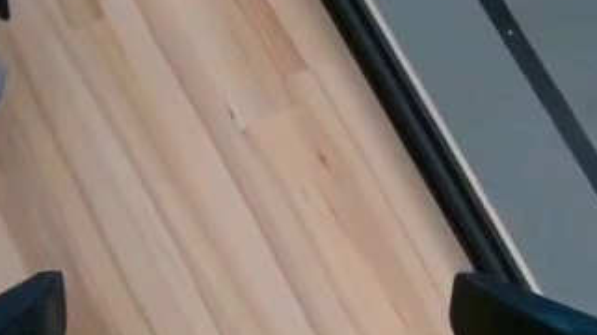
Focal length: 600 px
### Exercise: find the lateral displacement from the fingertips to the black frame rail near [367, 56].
4.1 inches right, approximately.

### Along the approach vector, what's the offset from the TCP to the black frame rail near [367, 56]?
About 14.1 inches.

